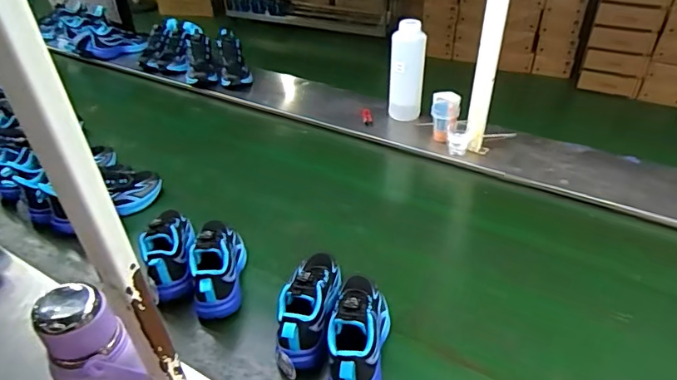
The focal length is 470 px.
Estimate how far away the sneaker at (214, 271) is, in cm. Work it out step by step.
Edge pixels: (221, 221), (208, 321)
Actual size across the line of sight ≈ 18.5 cm
Size in pixels = √((221 - 208)² + (321 - 221)²) = 101 px
Distance = focal length × actual size / size in pixels = 470 × 18.5 / 101 = 86.1 cm
